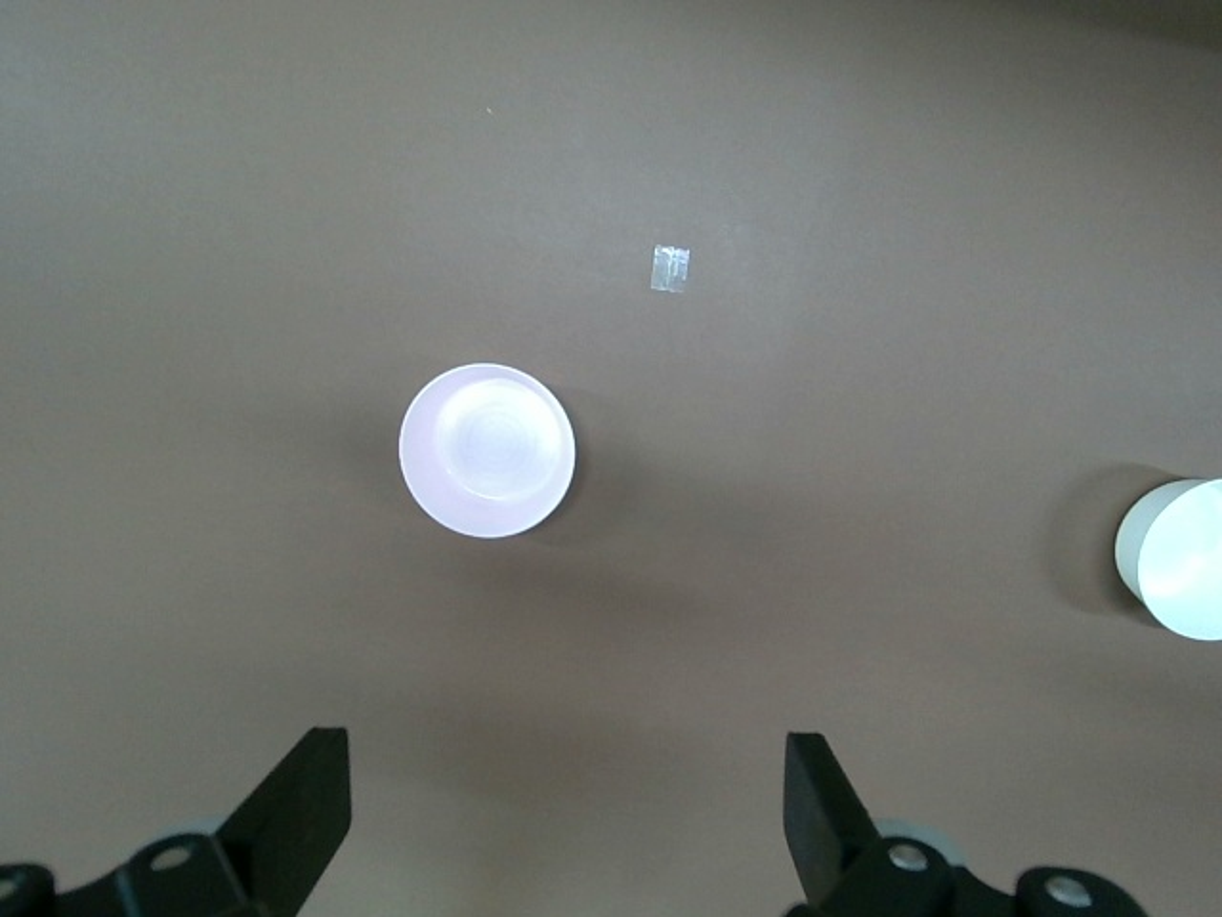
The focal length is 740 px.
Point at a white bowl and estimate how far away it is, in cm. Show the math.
Location: (485, 438)
Edges: (486, 363), (486, 537)
Span in pixels = 537 - 363 = 174 px
True span ≈ 12.4 cm
Distance = focal length · true span / span in pixels = 740 · 12.4 / 174 = 52.7 cm
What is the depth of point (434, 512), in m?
0.529
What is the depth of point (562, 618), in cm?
57.0
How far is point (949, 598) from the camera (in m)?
0.566
